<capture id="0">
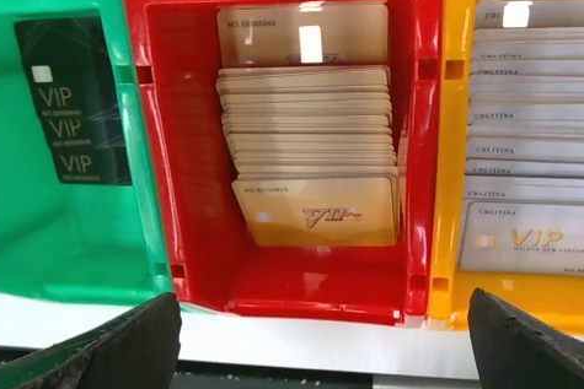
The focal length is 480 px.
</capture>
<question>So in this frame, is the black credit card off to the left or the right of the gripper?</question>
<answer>Left</answer>
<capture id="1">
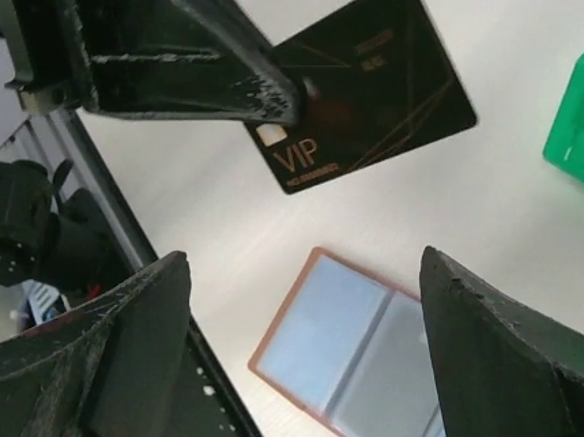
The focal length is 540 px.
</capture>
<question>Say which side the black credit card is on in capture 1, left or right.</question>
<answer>Right</answer>
